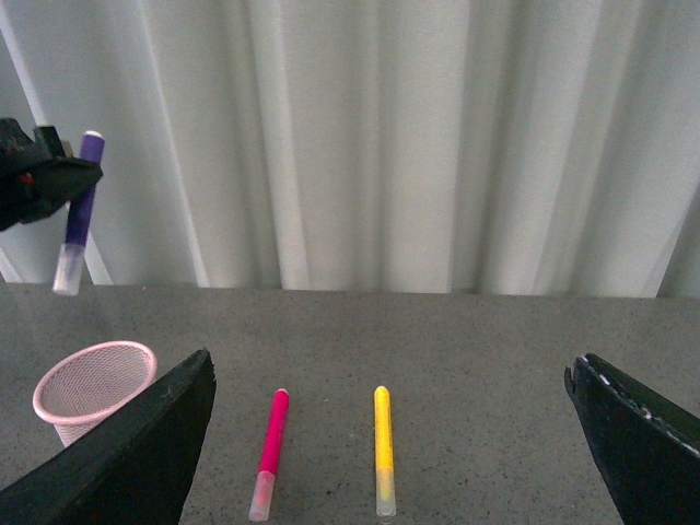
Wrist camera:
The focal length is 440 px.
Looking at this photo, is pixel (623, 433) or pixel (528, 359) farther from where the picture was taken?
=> pixel (528, 359)
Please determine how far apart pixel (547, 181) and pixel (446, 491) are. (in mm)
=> 390mm
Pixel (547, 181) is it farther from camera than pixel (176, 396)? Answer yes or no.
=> yes
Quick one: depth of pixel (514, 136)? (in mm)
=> 551mm
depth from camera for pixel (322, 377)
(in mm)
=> 489mm
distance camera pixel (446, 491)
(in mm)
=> 367mm
